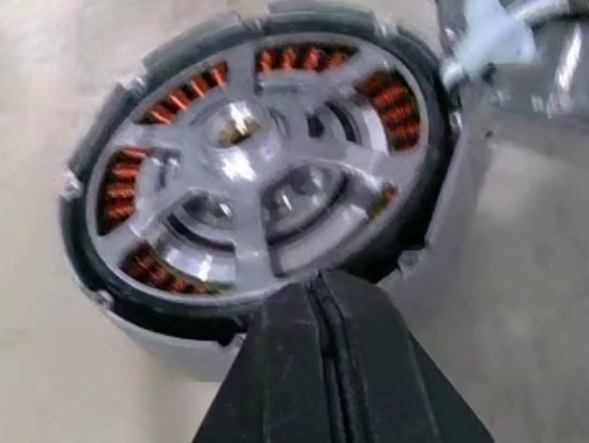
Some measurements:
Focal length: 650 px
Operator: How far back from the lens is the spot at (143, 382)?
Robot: 5.9 in.
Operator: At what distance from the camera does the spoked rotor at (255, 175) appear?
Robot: 5.3 in.
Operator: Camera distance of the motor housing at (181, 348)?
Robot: 5.1 in.
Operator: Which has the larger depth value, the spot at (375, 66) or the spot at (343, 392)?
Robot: The spot at (375, 66).
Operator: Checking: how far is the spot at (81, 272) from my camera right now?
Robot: 5.3 in.
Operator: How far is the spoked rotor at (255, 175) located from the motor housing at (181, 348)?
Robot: 1.5 in.
